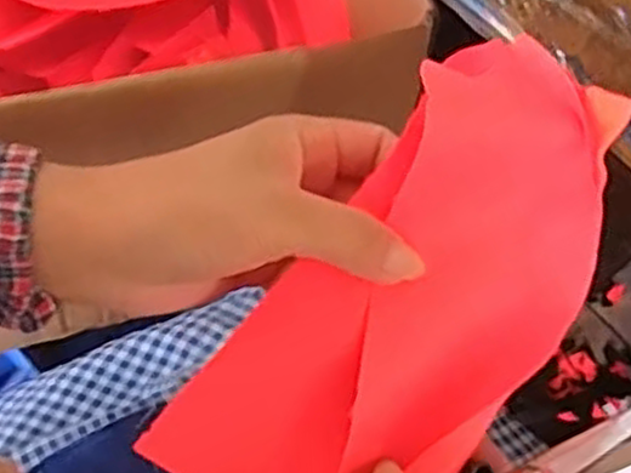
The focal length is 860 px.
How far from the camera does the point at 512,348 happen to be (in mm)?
310

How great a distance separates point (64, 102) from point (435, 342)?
216mm

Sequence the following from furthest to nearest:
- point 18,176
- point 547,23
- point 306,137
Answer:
point 547,23, point 306,137, point 18,176

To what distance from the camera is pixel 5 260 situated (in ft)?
0.941

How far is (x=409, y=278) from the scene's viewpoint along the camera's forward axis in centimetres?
31.3

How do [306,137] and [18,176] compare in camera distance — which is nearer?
[18,176]

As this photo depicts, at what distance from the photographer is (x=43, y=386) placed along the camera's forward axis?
0.473 metres

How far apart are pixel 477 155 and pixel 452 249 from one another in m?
0.034

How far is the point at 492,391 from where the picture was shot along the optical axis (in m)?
0.312

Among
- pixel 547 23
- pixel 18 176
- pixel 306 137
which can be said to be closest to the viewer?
pixel 18 176

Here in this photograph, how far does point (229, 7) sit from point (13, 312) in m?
0.334

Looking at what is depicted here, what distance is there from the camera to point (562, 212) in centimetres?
30.2

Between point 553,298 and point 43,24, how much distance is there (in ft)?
1.219

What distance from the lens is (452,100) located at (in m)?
0.293

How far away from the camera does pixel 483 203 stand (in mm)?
302

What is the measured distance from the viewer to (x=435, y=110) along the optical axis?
0.293m

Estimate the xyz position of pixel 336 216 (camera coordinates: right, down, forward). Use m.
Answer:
(0.007, -0.007, 0.294)

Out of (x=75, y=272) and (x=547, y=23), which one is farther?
(x=547, y=23)

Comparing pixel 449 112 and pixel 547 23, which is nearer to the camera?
pixel 449 112

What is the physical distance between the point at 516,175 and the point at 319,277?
0.253ft

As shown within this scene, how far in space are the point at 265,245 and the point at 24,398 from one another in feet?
0.810

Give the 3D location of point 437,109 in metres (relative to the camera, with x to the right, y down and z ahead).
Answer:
(0.041, -0.042, 0.293)

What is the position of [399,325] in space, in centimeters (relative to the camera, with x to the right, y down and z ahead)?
(3.1, 3.3, 31.7)
